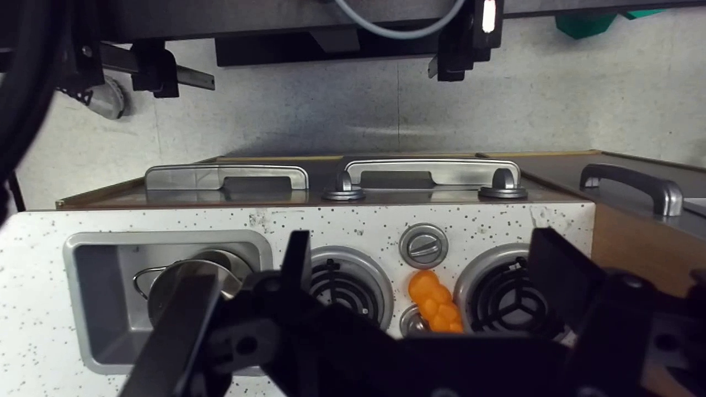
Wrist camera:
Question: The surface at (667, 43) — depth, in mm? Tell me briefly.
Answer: Depth: 934 millimetres.

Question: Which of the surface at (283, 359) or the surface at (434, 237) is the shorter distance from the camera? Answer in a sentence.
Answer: That would be the surface at (283, 359).

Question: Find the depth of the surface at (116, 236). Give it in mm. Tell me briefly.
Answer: Estimated at 486 millimetres.

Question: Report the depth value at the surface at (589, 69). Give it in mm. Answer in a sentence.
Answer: The depth is 961 millimetres.

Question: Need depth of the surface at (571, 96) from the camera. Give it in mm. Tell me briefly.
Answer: Maybe 976 millimetres.

